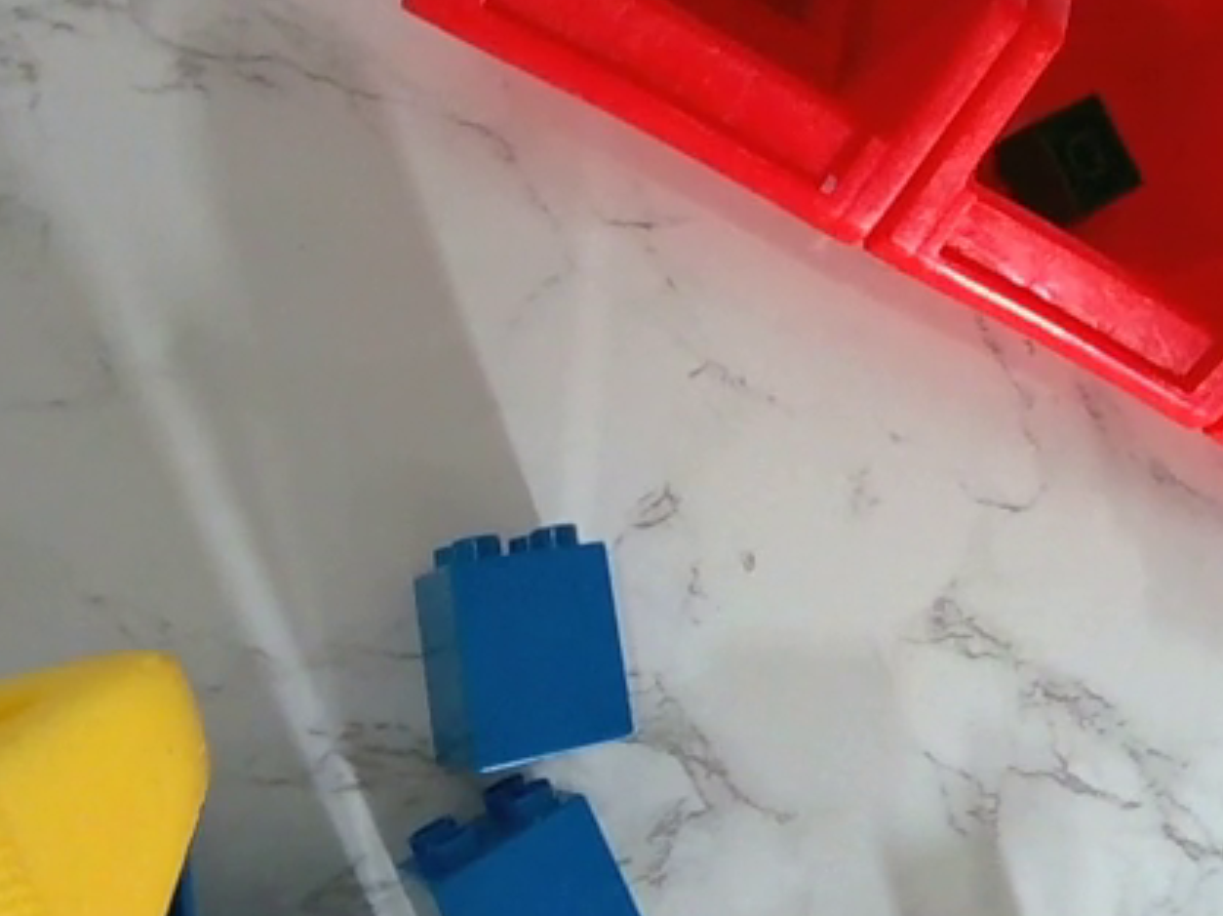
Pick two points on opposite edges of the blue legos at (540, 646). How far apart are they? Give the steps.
True size: about 3.9 cm
Opposite edges: (426, 663), (620, 635)
Size in pixels = sqrt((620 - 426)^2 + (663 - 635)^2) = 196 px
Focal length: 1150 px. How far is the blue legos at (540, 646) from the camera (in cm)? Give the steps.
Depth = focal length * true size / size in pixels = 1150 * 3.9 / 196 = 22.9 cm
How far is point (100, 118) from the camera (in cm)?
23.2
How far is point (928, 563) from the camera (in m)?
0.30
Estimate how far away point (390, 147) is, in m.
0.26
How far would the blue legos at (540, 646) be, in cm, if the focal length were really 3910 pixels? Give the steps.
Depth = focal length * true size / size in pixels = 3910 * 3.9 / 196 = 77.8 cm
